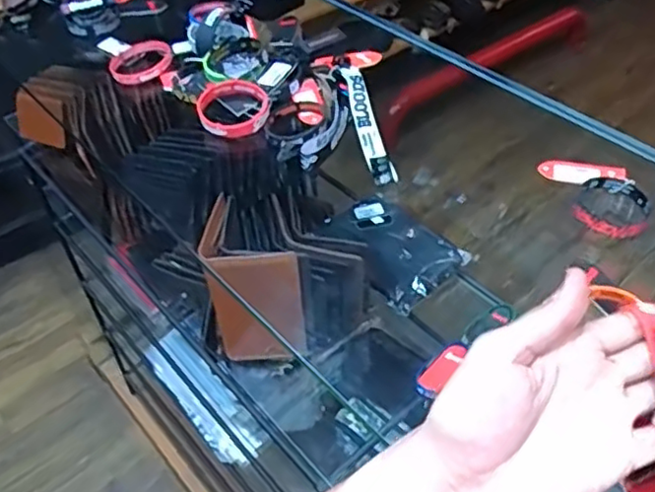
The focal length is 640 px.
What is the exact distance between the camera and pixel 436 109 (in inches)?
100.35

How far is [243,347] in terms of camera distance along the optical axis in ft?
2.529

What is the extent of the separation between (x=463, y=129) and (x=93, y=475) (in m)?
1.760

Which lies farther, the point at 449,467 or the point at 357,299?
the point at 357,299

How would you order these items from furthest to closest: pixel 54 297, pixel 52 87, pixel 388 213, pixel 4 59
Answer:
pixel 54 297
pixel 4 59
pixel 52 87
pixel 388 213

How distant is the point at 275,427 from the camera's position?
1.083 meters

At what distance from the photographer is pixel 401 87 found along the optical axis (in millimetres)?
2216

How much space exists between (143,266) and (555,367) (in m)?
1.097

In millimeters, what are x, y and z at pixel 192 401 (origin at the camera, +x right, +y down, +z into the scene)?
(-228, 264, 1113)

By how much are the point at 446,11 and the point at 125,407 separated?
182.3 centimetres

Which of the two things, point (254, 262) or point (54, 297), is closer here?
point (254, 262)

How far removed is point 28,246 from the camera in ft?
6.858

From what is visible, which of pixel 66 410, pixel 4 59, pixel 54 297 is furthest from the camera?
pixel 54 297

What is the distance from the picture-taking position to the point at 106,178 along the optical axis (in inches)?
44.69

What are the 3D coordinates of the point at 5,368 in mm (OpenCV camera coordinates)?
(-914, 346, 1878)

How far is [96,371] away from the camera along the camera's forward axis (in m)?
1.814

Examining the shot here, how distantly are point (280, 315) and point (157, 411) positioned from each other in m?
1.034

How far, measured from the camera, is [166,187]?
0.957 meters

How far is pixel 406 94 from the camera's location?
2.286 m

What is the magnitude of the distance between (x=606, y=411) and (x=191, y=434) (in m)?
1.409

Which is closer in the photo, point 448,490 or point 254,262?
point 448,490

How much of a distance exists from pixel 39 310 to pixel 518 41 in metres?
2.141

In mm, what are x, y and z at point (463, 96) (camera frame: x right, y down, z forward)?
(547, -601, 2540)
